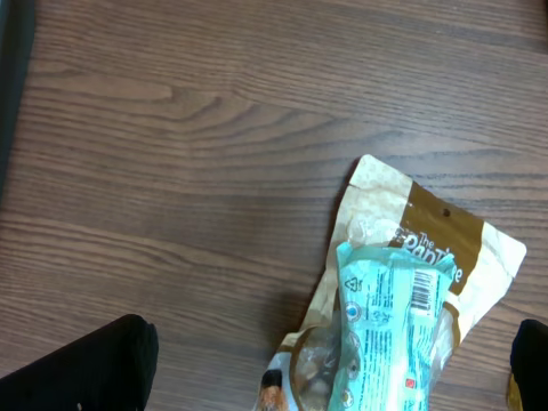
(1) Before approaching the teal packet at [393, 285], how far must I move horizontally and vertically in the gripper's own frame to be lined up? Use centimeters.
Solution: Right: 4.4 centimeters, down: 8.1 centimeters
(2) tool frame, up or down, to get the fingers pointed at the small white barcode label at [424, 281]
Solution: Down
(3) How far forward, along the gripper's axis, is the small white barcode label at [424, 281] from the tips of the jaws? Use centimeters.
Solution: 12.7 centimeters
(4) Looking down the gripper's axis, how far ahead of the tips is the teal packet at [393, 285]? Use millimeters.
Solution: 125 millimeters
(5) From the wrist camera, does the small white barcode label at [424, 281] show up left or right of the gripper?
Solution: Right
